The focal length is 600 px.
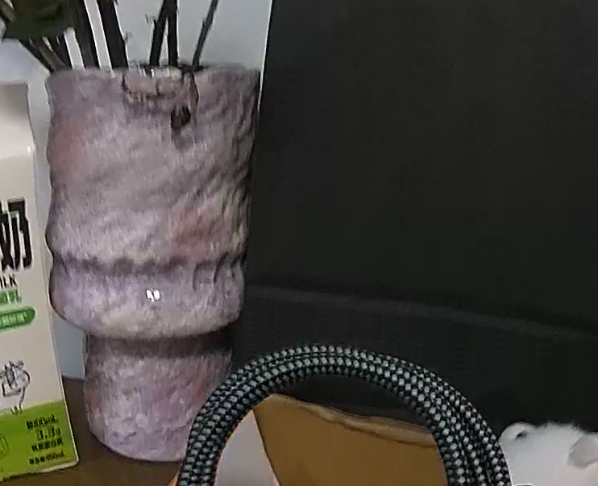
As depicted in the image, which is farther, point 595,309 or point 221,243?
point 221,243

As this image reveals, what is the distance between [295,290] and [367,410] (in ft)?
0.25

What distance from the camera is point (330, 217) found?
0.30 meters

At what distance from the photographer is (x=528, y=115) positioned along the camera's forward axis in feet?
0.90

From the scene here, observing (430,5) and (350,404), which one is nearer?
(430,5)

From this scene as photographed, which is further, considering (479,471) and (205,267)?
(205,267)

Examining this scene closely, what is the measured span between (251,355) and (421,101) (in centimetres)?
16.3

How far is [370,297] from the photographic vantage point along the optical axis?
31.0cm

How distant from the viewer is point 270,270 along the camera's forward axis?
317mm

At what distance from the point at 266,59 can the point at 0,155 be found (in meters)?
0.14

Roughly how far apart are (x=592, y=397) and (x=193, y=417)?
0.783 ft

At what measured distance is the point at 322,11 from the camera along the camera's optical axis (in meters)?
0.28

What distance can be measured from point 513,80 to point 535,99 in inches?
0.55

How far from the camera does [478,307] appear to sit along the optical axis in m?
0.30

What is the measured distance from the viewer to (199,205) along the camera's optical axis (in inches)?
12.34

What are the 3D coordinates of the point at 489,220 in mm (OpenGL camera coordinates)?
(94, 13, -289)

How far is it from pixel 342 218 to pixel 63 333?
0.673 ft

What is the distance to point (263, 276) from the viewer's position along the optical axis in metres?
0.32

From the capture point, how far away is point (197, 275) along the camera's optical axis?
0.33 m

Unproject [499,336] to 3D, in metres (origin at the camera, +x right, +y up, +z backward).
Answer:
(0.105, -0.047, -0.299)

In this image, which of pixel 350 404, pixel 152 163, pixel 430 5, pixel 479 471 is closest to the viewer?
pixel 479 471

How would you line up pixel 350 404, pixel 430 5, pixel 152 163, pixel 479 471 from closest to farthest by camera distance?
pixel 479 471, pixel 430 5, pixel 152 163, pixel 350 404

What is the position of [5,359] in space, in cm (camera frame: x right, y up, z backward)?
(-16.9, -6.0, -31.1)
